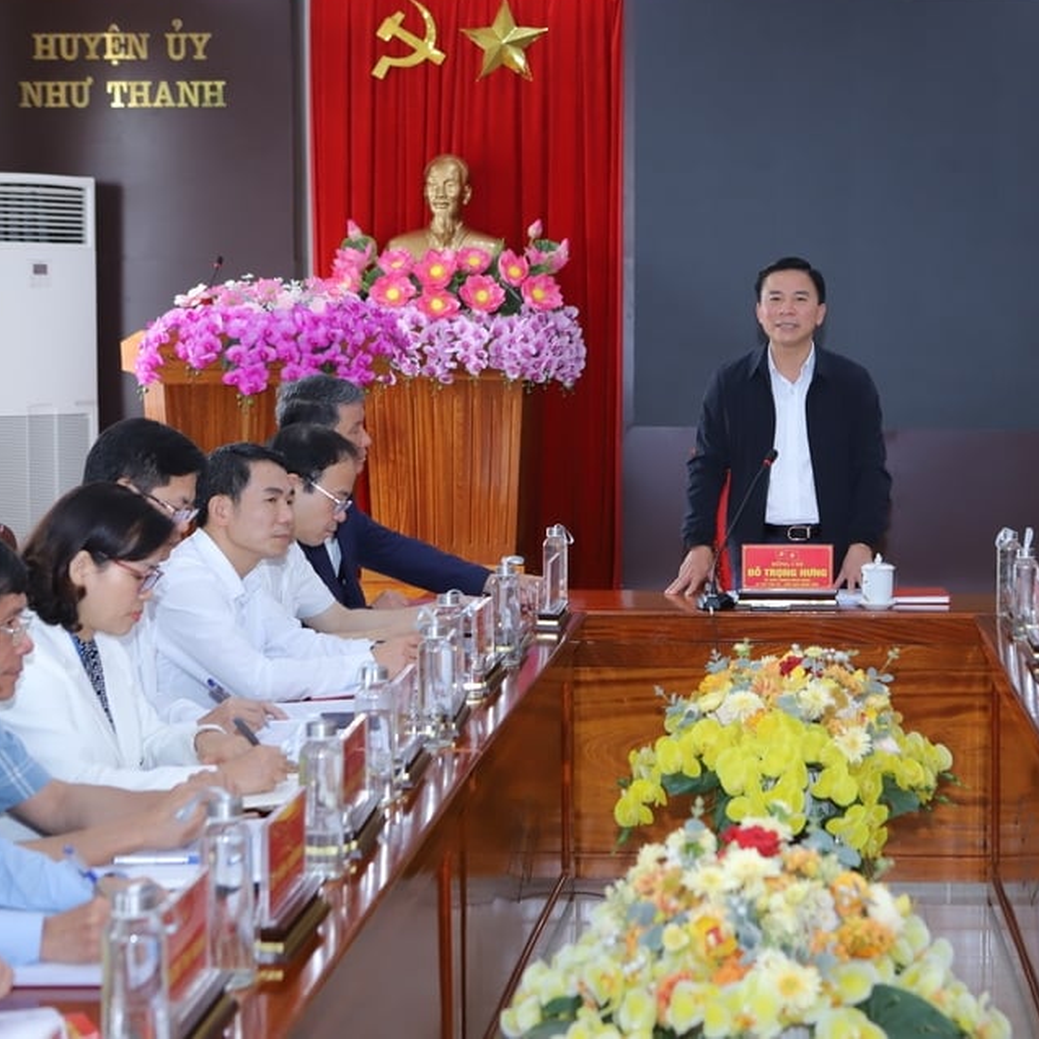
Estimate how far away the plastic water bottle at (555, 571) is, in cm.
375.0
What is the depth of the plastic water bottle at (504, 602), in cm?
328.7
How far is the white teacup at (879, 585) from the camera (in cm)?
387.9
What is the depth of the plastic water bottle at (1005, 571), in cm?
383.4
